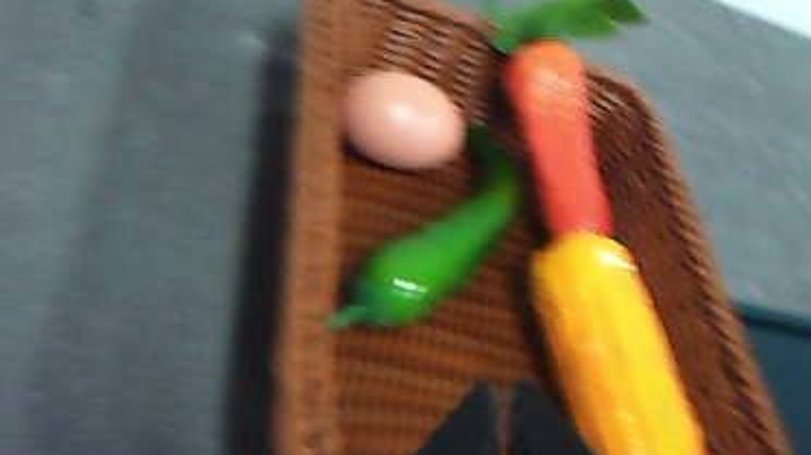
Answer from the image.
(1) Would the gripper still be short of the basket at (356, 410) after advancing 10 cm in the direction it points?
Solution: yes
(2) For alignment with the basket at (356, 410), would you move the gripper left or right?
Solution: left
